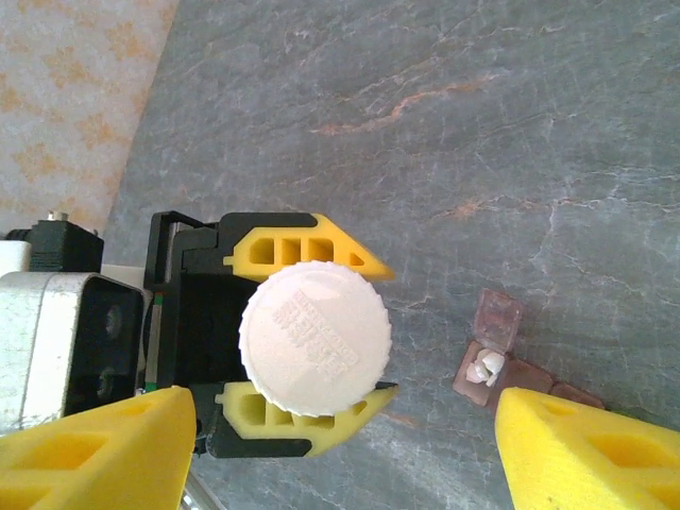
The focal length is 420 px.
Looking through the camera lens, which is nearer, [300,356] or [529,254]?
[300,356]

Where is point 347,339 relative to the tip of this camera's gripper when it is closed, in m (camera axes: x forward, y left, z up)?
(0.018, -0.001, 0.012)

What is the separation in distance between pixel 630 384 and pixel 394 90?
28.3cm

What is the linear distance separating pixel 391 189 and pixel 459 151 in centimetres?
6.4

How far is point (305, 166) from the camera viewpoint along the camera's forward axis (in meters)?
0.418

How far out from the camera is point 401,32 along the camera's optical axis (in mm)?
372

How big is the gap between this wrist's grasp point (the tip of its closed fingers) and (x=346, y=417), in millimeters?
60

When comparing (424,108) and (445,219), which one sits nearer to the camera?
(445,219)

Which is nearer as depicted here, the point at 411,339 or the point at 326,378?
the point at 326,378

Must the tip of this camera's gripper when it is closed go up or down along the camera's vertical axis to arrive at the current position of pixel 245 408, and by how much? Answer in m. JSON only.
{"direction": "down", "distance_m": 0.023}

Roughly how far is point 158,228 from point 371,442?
9.63 inches

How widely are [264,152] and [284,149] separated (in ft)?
0.099

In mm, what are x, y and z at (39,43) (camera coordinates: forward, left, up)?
(559, 414, 283)

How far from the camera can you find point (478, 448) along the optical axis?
0.284m

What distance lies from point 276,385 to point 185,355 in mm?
74

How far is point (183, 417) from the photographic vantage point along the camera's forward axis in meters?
0.087

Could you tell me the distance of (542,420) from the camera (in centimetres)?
7.4

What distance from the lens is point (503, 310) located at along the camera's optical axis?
254 mm

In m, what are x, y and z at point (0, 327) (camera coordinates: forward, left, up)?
(0.106, 0.089, -0.020)

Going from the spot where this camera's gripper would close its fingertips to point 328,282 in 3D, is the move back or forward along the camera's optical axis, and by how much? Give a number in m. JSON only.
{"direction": "forward", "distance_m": 0.021}

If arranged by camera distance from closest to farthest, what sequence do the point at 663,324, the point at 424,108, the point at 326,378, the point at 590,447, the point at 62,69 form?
1. the point at 590,447
2. the point at 326,378
3. the point at 663,324
4. the point at 424,108
5. the point at 62,69

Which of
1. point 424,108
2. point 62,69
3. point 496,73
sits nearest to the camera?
point 496,73

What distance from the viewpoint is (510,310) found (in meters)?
0.250

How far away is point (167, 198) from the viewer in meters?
0.557

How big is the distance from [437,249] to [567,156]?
110mm

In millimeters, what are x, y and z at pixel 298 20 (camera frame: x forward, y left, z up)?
(455, 51, 255)

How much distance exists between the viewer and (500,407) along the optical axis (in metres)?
0.092
